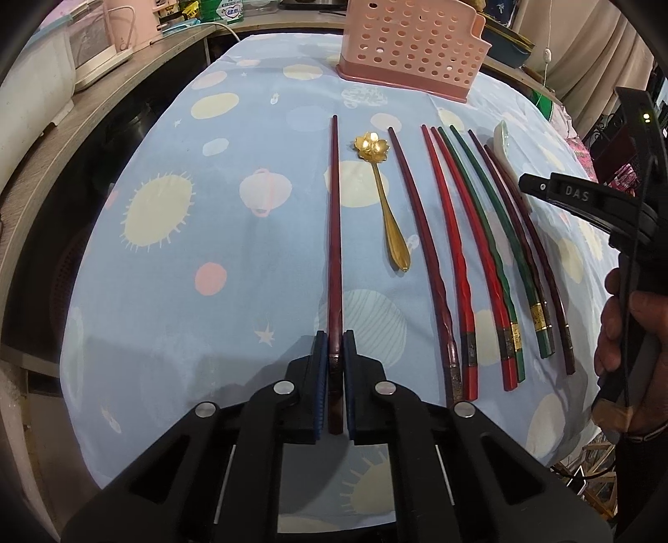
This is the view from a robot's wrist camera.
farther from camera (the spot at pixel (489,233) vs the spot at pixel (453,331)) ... The spot at pixel (489,233)
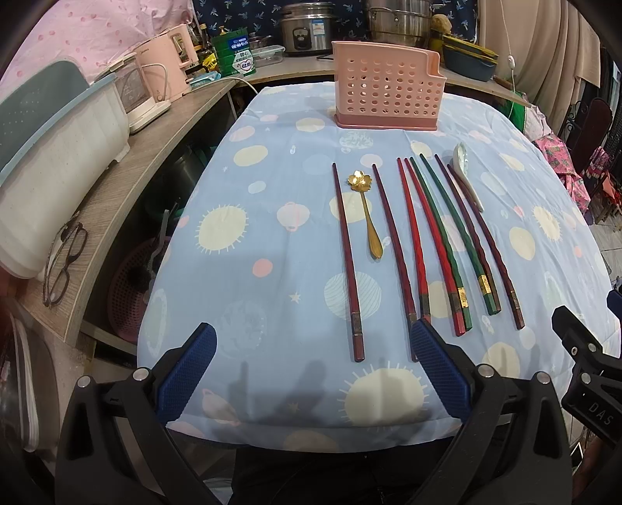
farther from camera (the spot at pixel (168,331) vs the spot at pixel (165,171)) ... The spot at pixel (165,171)
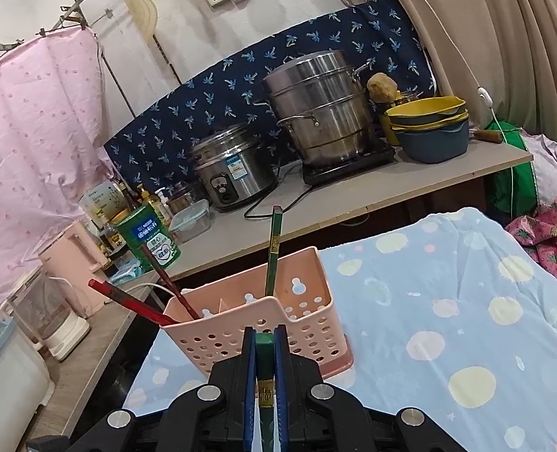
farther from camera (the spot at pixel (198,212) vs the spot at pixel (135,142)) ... The spot at pixel (135,142)
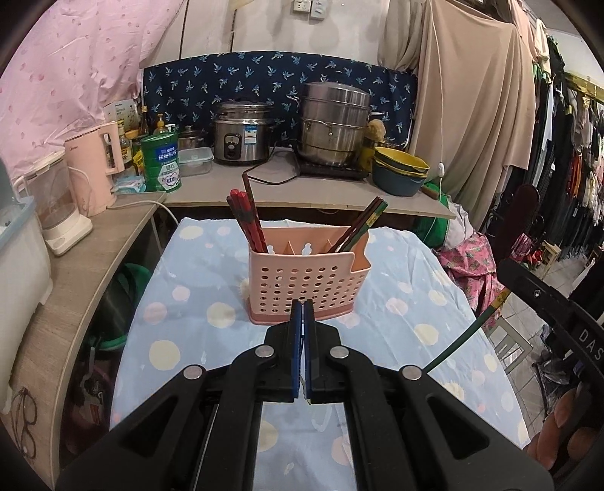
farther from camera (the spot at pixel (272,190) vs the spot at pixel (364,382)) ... The spot at pixel (272,190)
